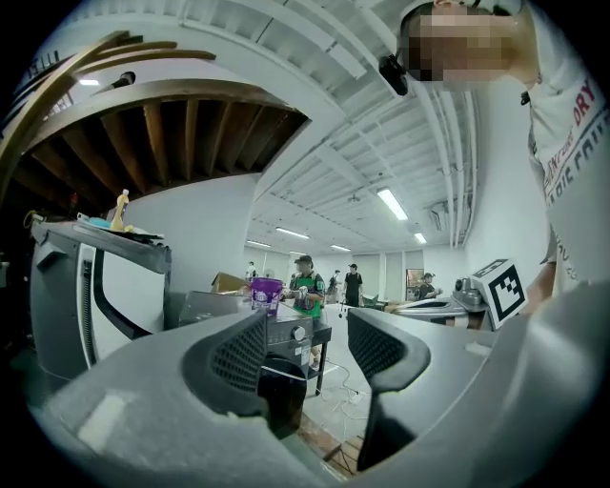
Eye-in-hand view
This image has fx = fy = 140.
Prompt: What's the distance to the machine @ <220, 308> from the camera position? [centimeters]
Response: Roughly 59.7 cm from the viewpoint.

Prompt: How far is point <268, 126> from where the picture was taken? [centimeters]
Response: Its depth is about 117.8 cm.

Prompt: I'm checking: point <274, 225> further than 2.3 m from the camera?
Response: yes

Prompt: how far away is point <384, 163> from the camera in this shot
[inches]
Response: It's 56.9 in away.

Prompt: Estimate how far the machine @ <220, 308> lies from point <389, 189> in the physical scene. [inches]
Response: That's roughly 85.1 in.

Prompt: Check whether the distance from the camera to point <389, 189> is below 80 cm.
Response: no

